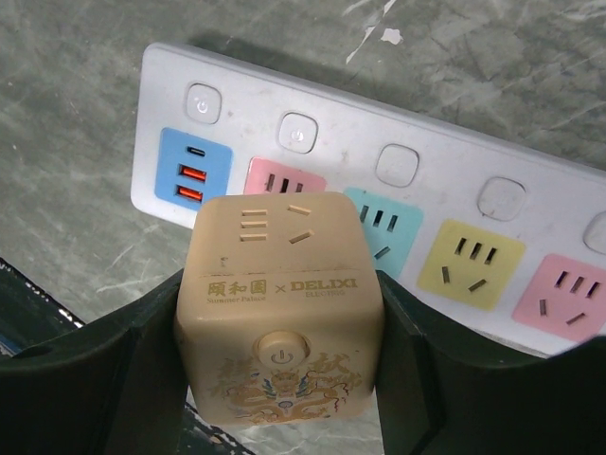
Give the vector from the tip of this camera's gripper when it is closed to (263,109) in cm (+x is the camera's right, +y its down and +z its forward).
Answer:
(-1.0, -6.6, 1.7)

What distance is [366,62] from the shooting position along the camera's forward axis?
17.9cm

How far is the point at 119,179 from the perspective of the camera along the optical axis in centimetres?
22.9

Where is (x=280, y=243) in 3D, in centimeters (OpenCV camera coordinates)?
(-0.7, 0.5, 12.3)

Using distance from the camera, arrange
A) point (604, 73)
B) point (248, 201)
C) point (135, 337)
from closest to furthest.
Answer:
point (135, 337)
point (248, 201)
point (604, 73)

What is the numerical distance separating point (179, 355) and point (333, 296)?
0.05 m

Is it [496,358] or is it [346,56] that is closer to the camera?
[496,358]

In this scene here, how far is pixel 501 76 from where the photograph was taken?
0.17 meters

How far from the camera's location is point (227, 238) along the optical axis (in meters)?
0.12

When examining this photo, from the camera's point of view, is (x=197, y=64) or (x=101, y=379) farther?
(x=197, y=64)

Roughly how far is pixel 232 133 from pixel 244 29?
0.169ft

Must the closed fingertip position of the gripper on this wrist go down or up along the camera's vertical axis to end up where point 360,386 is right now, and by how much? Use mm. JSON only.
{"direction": "down", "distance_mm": 29}

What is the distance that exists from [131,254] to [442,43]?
202 millimetres

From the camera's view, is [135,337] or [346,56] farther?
[346,56]

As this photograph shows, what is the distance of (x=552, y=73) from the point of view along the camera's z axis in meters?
0.17

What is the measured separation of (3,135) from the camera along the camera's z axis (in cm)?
23.6

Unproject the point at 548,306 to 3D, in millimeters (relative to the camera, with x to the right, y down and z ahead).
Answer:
(102, 33, 169)

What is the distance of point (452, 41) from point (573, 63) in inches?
1.89

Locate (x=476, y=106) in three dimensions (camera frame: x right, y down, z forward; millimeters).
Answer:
(75, -52, 176)

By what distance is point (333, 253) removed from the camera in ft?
0.39

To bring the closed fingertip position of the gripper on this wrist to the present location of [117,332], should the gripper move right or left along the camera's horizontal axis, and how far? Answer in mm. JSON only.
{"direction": "left", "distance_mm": 34}

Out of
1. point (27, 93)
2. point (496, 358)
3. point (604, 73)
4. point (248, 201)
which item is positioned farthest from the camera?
point (27, 93)

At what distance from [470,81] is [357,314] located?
0.399 feet

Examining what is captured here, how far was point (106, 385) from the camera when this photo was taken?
0.08 m

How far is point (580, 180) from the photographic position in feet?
0.49

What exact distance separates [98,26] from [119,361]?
184 millimetres

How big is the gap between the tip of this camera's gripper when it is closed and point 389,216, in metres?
0.05
